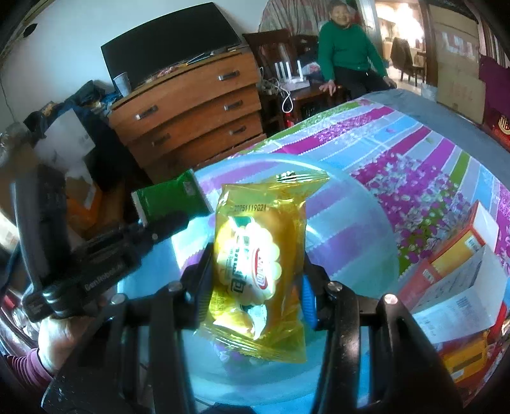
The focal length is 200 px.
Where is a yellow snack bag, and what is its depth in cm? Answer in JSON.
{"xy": [261, 220], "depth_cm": 9.2}
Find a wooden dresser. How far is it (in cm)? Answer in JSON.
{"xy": [197, 115], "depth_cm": 93.2}
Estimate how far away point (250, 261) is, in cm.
9.3
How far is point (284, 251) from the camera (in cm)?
9.0
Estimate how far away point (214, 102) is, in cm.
92.8
